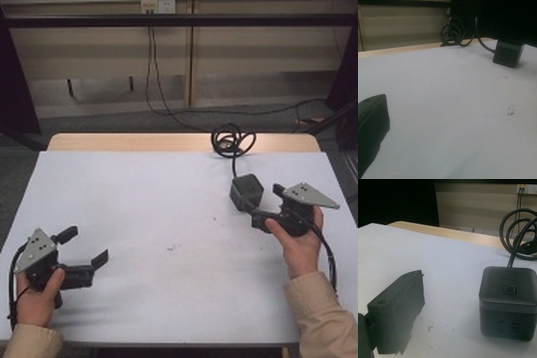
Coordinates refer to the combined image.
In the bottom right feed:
* **the wall socket located at [526, 189] camera distance:** 1127 mm.
* **the cube located at [510, 302] ↔ the wall socket located at [526, 189] distance:** 1282 mm.
* **direct distance the spot at pixel [465, 297]–the spot at pixel [505, 339]:** 83 mm.
* **Euclidean the spot at pixel [372, 233]–the spot at pixel [403, 251]:** 181 mm.
